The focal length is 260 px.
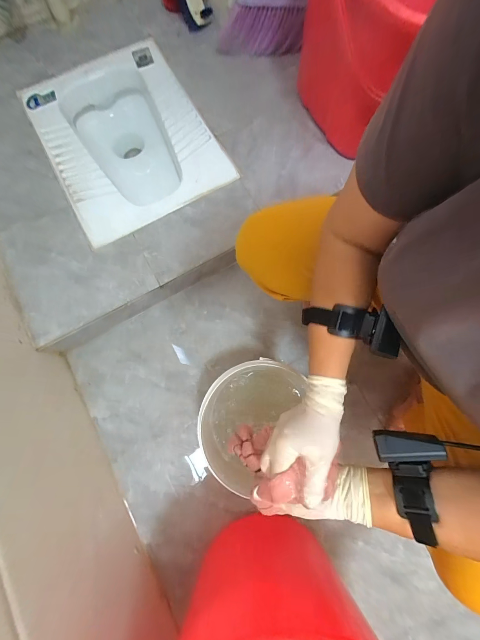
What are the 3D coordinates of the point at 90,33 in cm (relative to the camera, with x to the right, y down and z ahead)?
(-45.9, -87.6, 79.8)

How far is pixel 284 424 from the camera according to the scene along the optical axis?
316 millimetres

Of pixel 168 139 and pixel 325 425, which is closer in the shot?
pixel 325 425

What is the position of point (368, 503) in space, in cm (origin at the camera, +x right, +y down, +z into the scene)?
(14.6, 20.9, 29.7)

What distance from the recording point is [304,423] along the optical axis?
0.983 ft

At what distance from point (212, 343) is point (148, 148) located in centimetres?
70.6

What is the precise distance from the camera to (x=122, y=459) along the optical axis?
60.9cm

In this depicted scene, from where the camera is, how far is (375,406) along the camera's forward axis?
25.25 inches

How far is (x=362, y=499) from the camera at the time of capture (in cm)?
30.2

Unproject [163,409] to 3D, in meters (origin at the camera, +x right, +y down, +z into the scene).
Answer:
(-0.186, 0.218, 0.634)

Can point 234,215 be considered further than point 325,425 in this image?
Yes

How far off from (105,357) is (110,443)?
0.206 m

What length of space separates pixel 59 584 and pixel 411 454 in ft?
1.750

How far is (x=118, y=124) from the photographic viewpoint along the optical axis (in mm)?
807

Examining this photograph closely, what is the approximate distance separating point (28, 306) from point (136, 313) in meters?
0.231

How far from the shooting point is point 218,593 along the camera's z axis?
15.28 inches

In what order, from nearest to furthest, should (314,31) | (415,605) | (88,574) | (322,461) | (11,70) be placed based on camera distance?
(322,461) → (88,574) → (415,605) → (314,31) → (11,70)

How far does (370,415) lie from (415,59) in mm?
648

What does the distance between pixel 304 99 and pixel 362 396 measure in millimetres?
911

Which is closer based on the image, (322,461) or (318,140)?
(322,461)

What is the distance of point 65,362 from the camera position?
2.125ft

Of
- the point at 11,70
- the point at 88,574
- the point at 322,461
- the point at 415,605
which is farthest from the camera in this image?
the point at 11,70

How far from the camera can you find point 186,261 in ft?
2.027
